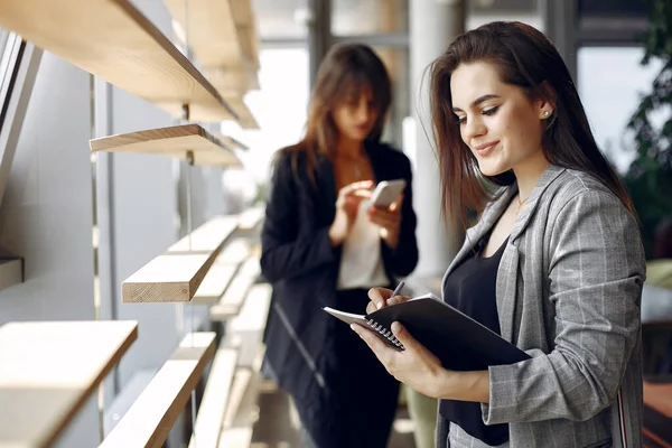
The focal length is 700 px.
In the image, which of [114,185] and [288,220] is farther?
[114,185]

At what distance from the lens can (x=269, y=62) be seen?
5.86 metres

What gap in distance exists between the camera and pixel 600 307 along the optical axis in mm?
1040

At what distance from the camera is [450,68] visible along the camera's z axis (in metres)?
1.34

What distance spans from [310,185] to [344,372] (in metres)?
0.56

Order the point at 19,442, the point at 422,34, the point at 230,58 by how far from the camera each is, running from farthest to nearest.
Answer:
the point at 422,34 → the point at 230,58 → the point at 19,442

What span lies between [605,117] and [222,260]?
4749mm

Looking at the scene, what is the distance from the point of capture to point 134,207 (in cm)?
261

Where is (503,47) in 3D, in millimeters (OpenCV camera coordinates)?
(292, -307, 1215)

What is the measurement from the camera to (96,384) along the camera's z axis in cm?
75

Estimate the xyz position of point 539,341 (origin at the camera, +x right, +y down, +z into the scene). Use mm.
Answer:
(335, 193, 1148)

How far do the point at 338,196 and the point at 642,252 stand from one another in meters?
1.13

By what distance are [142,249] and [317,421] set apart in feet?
3.11

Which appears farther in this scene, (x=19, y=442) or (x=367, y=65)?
(x=367, y=65)

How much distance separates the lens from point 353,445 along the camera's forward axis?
2.06 meters

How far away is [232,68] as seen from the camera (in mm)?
2170

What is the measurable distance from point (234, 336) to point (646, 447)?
2.74 m

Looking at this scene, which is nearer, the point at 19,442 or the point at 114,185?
the point at 19,442

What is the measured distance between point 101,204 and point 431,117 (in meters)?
1.44

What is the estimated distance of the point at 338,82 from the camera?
213cm

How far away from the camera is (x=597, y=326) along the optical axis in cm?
103

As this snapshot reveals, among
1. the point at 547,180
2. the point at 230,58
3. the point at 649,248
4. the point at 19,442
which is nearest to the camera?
the point at 19,442

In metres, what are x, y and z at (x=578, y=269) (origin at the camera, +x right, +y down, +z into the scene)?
(0.37, 0.07, 1.07)
